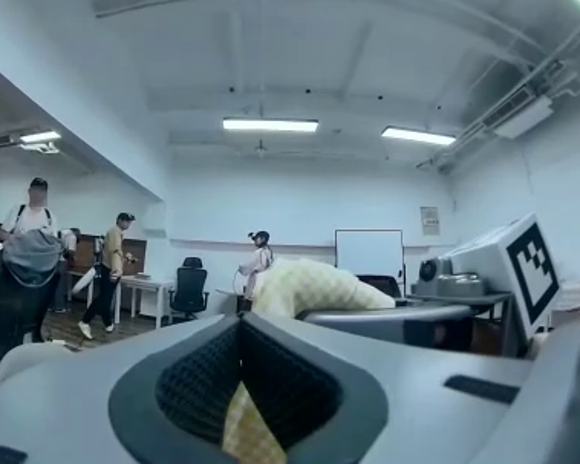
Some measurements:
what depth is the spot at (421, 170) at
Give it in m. 4.12
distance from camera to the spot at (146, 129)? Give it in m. 2.44
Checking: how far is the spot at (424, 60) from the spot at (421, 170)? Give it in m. 2.33
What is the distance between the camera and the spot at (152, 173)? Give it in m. 2.76
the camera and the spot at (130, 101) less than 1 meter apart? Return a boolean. false
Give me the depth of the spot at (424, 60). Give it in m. 2.11
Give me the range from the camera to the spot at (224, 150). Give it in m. 3.48
